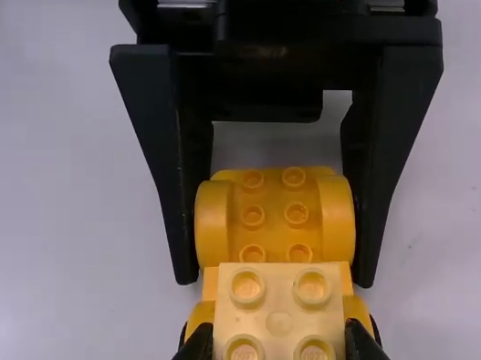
Question: Report the studded yellow block at column 289, row 215's offset above or below the gripper's aim line in the tool frame. (Unit: centimetres) Positive means up.
Answer: +2

Question: Is the studded yellow block at column 289, row 215 beyond where the jaws end up after a 6 cm advance along their pointing direction?
Answer: No

